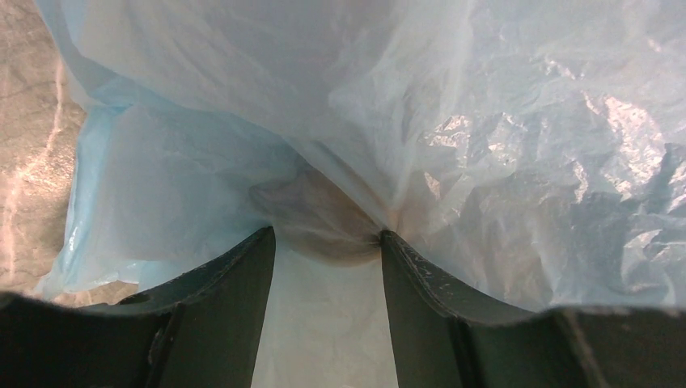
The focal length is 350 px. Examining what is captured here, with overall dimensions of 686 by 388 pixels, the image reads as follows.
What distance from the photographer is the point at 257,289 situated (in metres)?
0.120

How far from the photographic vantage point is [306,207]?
0.450ft

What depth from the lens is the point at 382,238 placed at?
14.2 centimetres

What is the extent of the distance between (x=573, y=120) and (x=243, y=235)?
5.42 inches

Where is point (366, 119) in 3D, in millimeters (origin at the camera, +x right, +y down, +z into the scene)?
(8, -27, 122)

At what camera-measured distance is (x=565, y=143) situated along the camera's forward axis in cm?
13.8

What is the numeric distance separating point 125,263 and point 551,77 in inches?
6.88

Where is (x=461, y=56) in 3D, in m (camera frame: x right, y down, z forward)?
(0.042, -0.048, 0.121)

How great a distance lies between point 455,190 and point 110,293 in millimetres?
146

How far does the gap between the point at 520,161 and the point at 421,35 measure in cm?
6.3

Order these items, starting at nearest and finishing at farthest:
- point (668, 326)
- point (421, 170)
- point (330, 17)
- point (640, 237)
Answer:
1. point (668, 326)
2. point (330, 17)
3. point (421, 170)
4. point (640, 237)

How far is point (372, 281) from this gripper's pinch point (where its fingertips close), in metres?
0.032

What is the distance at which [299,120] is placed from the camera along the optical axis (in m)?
0.121

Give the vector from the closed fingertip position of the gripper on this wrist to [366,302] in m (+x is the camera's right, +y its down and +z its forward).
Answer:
(0.017, 0.033, 0.015)

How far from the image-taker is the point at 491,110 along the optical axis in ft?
0.423

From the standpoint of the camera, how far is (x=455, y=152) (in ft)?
0.432

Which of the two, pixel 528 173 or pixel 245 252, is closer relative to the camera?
pixel 245 252

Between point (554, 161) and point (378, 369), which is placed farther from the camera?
point (378, 369)

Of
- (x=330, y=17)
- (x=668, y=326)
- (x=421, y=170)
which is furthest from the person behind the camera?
(x=421, y=170)

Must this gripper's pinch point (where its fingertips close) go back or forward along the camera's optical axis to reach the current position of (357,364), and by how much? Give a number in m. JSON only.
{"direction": "forward", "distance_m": 0.024}

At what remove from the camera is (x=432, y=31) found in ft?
0.379

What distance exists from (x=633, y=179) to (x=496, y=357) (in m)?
0.143

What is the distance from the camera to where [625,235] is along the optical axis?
15.4 cm

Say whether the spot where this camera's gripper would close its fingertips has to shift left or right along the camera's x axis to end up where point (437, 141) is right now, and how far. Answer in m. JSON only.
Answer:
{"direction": "right", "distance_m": 0.041}

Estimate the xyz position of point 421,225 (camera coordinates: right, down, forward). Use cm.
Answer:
(3.2, 1.2, 14.3)

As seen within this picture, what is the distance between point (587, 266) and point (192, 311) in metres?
0.171

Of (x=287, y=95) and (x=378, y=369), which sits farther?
(x=378, y=369)
